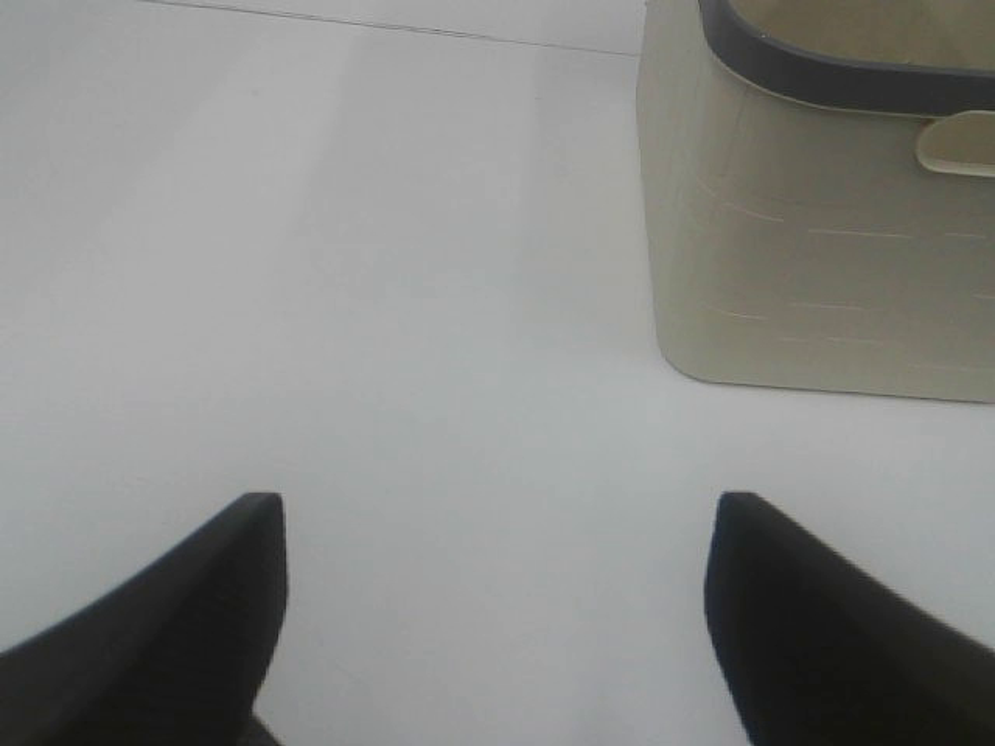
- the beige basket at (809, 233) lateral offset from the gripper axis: 5 inches right
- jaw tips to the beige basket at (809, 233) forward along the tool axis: 9 inches
